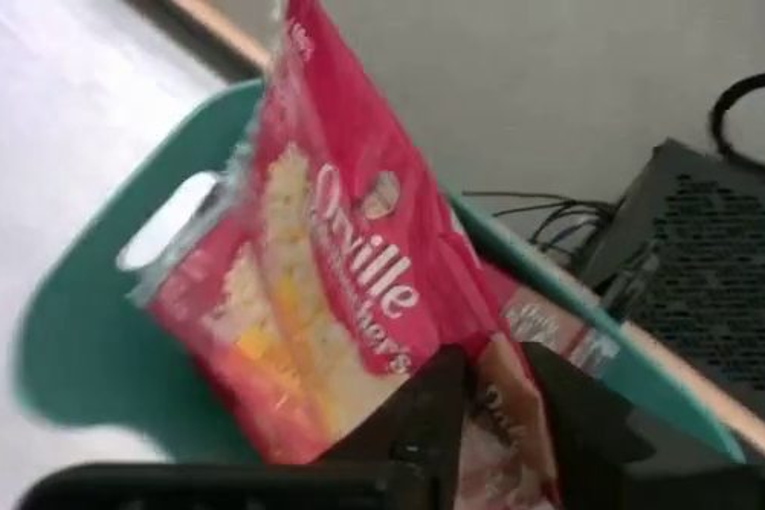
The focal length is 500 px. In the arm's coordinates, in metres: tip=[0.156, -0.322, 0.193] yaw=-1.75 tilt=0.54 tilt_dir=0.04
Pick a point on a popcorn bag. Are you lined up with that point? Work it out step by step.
Popcorn bag: pixel (493, 400)
Spot straight below the gripper: (486, 362)
Offset right in the picture ≈ 0.001 m
Offset up in the picture ≈ -0.007 m
Picture right, in the arm's axes = (cos(yaw), sin(yaw)) = (cos(-1.75), sin(-1.75)) = (-0.178, -0.984)
Picture up, in the arm's axes = (-sin(yaw), cos(yaw)) = (0.984, -0.178)
Move = offset right · picture right + offset up · picture up = 0.001 · (-0.178, -0.984) + (-0.007) · (0.984, -0.178) = (-0.007, 0.000) m
New position = tip + move = (0.156, -0.322) + (-0.007, 0.000) = (0.149, -0.322) m
Distance to move = √((-0.007)² + 0.000²) = 0.007 m
Lined up (within 0.02 m)? 0.007 < 0.02, so yes
